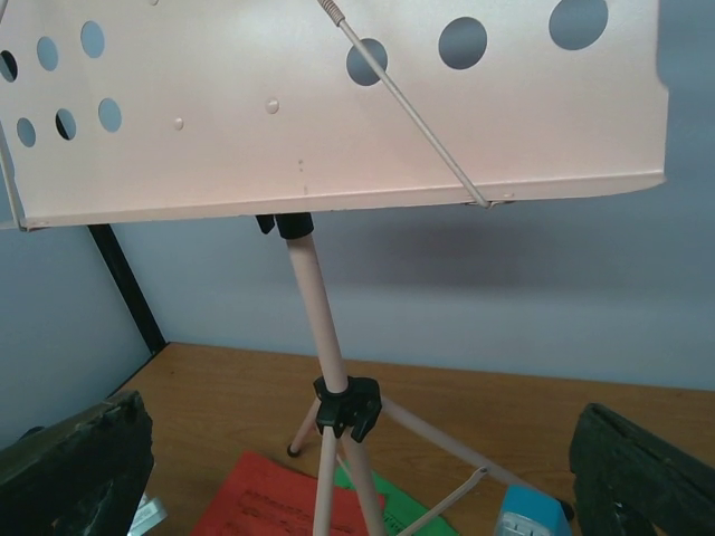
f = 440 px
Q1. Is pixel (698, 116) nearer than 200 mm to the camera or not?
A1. No.

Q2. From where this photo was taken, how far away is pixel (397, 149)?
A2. 202 mm.

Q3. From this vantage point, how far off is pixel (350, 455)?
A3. 378 mm.

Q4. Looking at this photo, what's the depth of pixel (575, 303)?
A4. 626 mm.

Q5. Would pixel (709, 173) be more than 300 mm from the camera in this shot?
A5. Yes.

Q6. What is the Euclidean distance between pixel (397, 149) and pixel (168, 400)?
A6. 775 mm.

